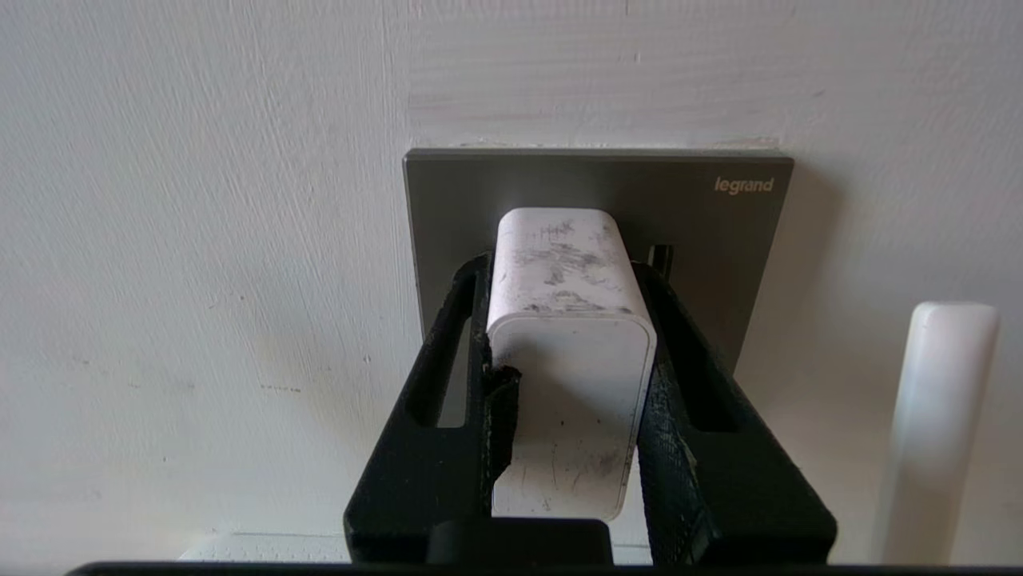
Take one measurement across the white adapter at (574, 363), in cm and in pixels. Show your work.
Real span ≈ 2.8 cm
Edges: (492, 358), (650, 369)
Span in pixels = sqrt((650 - 492)^2 + (369 - 358)^2) = 158 px
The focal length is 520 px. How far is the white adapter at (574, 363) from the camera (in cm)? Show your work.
Distance = focal length * real span / span in pixels = 520 * 2.8 / 158 = 9.2 cm
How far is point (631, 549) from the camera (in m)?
0.21
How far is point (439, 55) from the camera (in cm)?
11.1
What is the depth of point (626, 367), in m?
0.09
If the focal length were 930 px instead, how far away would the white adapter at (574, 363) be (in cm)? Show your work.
Distance = focal length * real span / span in pixels = 930 * 2.8 / 158 = 16.5 cm
